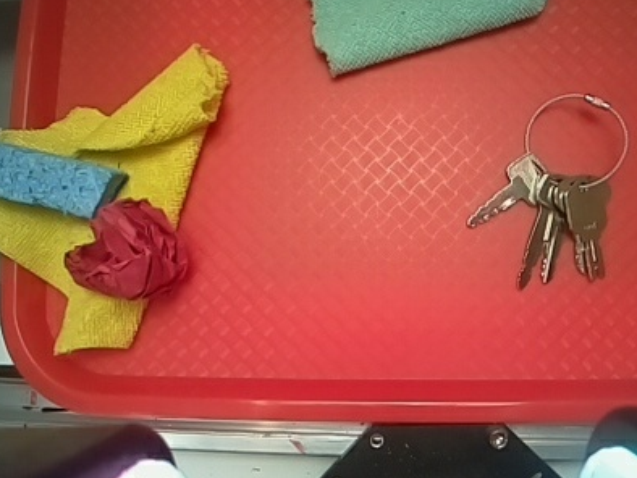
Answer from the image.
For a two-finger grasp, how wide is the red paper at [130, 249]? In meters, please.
0.044
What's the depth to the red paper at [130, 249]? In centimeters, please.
23.8
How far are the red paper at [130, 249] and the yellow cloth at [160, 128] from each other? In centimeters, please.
6.4
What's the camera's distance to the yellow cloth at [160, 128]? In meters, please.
0.260
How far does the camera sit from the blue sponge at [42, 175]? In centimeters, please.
25.4
